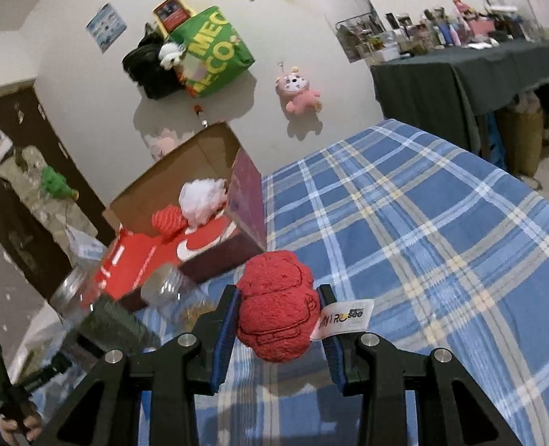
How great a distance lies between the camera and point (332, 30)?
0.974 meters

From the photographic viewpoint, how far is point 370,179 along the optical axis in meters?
0.288

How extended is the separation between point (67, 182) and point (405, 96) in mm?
1935

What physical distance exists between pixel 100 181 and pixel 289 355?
1770 millimetres

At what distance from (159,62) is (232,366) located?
1.199 metres

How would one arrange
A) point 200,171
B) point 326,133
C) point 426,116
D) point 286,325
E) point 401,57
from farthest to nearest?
1. point 326,133
2. point 401,57
3. point 426,116
4. point 200,171
5. point 286,325

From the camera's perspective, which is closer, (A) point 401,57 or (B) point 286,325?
(B) point 286,325

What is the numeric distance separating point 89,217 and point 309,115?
4.824ft

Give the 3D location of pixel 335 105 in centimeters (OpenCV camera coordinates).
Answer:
(31.9, -62.2, 119.5)

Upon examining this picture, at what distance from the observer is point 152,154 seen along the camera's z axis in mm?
1285

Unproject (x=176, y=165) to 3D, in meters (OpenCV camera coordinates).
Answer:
(-0.201, -0.119, 0.478)

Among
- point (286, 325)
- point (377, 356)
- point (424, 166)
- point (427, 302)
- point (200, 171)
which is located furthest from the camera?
point (200, 171)

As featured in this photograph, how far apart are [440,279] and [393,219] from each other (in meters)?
0.083

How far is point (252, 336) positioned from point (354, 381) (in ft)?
0.172

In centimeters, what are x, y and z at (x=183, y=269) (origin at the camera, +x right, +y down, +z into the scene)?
(-10.6, 5.4, 27.4)

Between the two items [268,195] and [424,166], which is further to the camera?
[268,195]

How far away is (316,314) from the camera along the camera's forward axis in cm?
10.3

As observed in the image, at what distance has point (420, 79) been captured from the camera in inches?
27.16

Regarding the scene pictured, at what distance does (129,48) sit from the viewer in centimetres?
96.0

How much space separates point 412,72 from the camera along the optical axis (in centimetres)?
71.5

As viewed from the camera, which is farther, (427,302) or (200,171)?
(200,171)

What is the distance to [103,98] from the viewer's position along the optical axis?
109.2 cm

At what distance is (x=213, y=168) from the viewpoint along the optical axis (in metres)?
0.486
